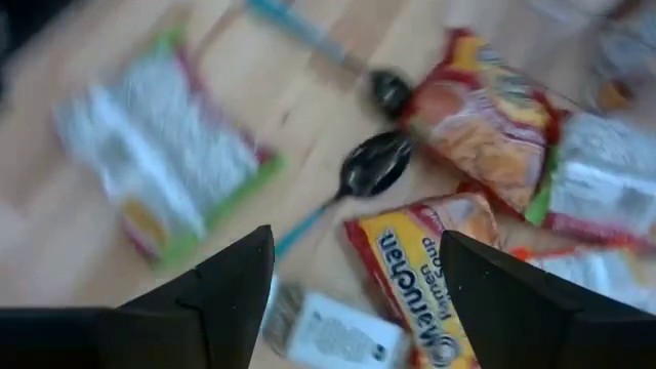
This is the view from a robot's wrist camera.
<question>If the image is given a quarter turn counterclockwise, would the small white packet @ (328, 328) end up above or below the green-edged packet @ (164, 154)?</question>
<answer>Above</answer>
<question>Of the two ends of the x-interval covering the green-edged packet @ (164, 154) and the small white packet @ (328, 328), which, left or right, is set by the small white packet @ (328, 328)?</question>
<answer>Right</answer>
